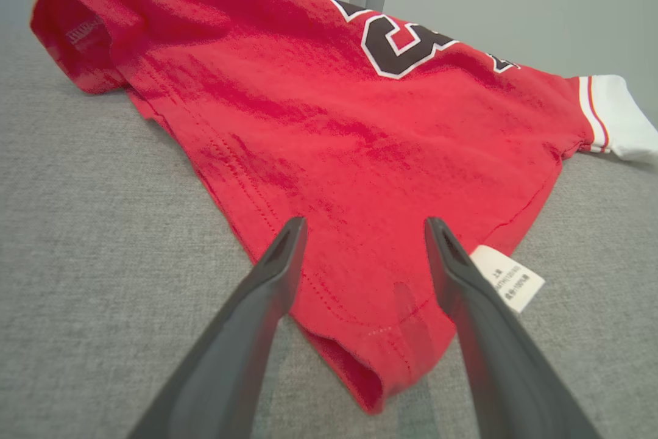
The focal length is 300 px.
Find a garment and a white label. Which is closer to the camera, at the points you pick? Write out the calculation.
Garment: pixel (346, 121), depth ≈ 17.4 cm
White label: pixel (512, 278), depth ≈ 12.5 cm
Depths: 12.5 < 17.4
Closer to the camera: white label
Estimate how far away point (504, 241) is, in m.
0.157
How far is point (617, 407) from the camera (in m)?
0.118
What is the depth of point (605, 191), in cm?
21.7
